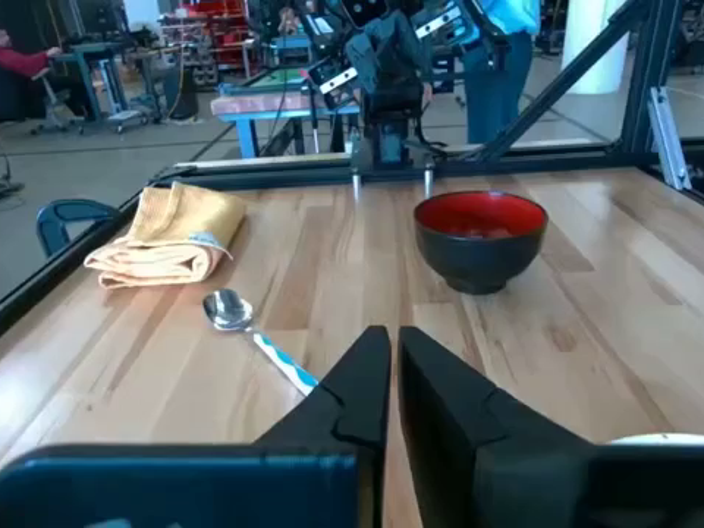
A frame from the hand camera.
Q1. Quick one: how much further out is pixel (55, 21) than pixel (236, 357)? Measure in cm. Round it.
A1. Just about 452 cm.

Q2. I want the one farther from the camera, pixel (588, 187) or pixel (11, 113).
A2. Pixel (11, 113), by depth.

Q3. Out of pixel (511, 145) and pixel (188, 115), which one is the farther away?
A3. I think pixel (188, 115).

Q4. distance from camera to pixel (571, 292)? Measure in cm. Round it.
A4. About 41 cm.

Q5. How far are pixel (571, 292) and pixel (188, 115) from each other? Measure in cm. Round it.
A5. I'd say 602 cm.

